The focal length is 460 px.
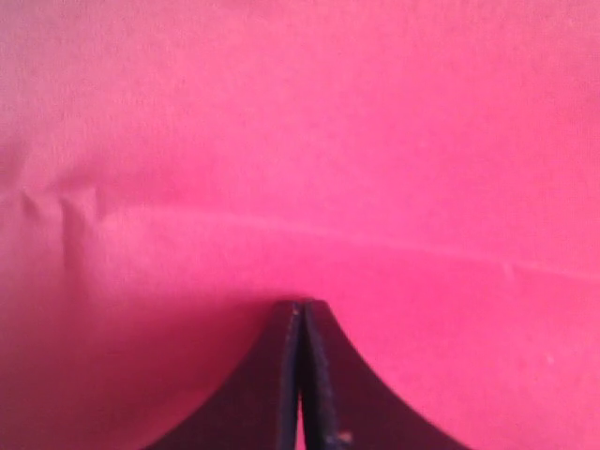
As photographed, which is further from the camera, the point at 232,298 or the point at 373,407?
the point at 232,298

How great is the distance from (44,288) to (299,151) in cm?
7.4

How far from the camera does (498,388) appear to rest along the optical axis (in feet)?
0.421

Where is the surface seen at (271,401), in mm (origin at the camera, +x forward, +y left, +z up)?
(73, 4, -31)

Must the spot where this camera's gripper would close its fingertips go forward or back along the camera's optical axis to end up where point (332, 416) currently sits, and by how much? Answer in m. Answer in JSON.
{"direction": "back", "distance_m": 0.051}

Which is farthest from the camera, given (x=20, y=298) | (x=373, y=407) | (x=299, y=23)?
(x=299, y=23)

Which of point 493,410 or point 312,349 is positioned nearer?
point 312,349

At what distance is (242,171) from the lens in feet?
0.413

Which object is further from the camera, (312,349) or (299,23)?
(299,23)

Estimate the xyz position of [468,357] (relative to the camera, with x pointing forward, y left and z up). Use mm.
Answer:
(128, -47, -41)

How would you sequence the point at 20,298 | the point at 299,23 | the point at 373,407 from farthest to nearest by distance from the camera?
the point at 299,23, the point at 20,298, the point at 373,407

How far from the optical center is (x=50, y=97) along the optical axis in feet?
0.396

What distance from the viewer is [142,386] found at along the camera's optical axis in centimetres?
11.5

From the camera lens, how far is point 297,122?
130 mm

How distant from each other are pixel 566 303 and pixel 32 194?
0.149m

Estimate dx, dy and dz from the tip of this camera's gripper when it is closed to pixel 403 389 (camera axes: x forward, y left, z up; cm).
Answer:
(0.4, -2.9, -1.7)

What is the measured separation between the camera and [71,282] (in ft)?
0.381

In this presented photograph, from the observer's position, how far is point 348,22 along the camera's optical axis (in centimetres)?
13.7

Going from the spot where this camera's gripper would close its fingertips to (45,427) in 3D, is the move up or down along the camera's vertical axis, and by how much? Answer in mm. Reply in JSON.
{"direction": "down", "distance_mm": 20}

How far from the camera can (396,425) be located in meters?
0.067

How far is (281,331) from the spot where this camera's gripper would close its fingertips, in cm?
2.3

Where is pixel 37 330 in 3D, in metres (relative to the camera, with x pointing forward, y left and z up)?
(0.114, 0.063, -0.030)

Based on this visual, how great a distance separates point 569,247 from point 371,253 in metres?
0.060

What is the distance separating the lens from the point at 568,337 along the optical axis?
134mm

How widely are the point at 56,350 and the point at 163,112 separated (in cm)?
6.5

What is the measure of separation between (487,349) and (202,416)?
91 millimetres

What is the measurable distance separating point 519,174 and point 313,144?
0.206ft
